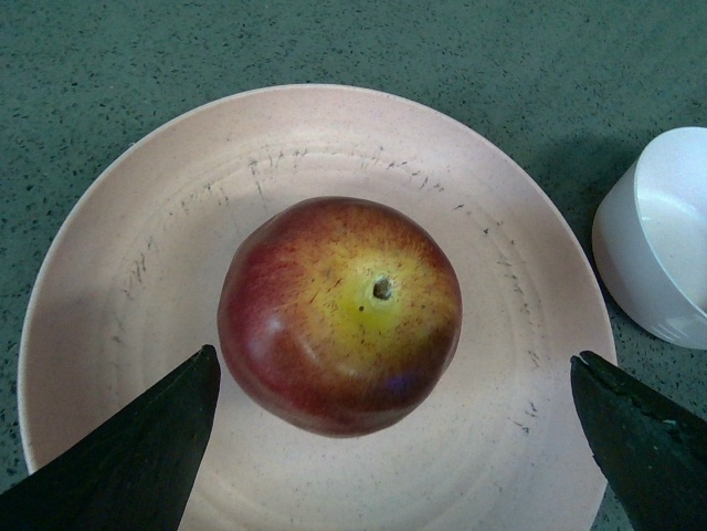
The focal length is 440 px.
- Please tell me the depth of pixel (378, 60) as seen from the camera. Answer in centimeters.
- Pixel (378, 60) sits about 26 cm away.
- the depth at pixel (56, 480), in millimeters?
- It's roughly 62 mm from the lens.
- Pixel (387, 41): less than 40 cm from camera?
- Yes
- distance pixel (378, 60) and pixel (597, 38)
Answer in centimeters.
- Somewhere around 18 cm.
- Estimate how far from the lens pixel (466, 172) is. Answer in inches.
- That's 9 in.
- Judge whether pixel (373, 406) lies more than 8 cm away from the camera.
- Yes
